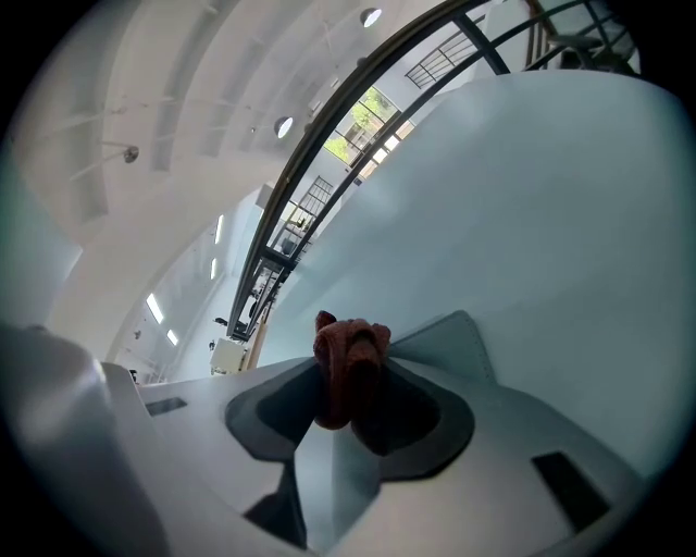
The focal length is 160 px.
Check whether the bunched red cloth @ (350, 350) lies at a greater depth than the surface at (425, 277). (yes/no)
No.
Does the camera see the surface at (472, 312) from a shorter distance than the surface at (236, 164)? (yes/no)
Yes.
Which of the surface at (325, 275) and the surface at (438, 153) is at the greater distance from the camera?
The surface at (325, 275).
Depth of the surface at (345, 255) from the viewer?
0.333 m.
